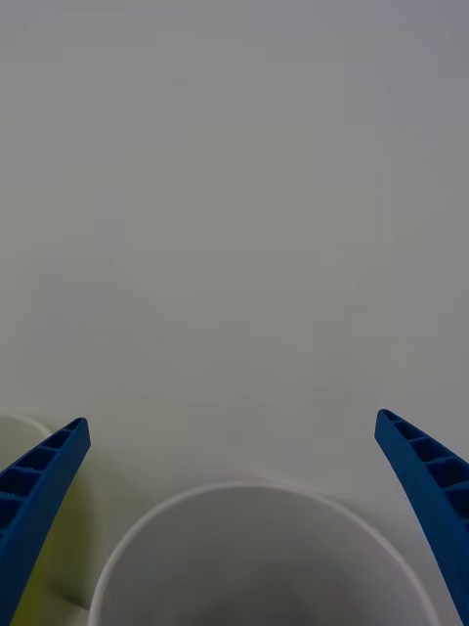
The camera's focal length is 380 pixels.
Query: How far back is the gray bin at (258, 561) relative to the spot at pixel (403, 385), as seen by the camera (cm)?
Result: 4.3 centimetres
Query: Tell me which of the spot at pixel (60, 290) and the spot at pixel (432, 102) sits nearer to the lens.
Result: the spot at pixel (432, 102)
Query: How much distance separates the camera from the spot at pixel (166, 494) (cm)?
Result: 37.6 centimetres
